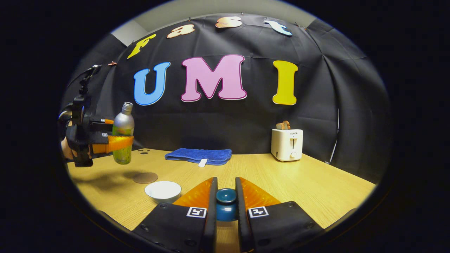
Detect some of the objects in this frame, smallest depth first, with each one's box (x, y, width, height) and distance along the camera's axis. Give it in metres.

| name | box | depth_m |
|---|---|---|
| brown round coaster | [133, 172, 25, 12] | 0.288 |
| white toaster | [271, 129, 32, 32] | 0.436 |
| blue towel | [165, 148, 67, 17] | 0.549 |
| yellow letter | [272, 60, 26, 45] | 0.553 |
| pink letter | [181, 54, 66, 48] | 0.560 |
| blue letter | [134, 62, 37, 44] | 0.631 |

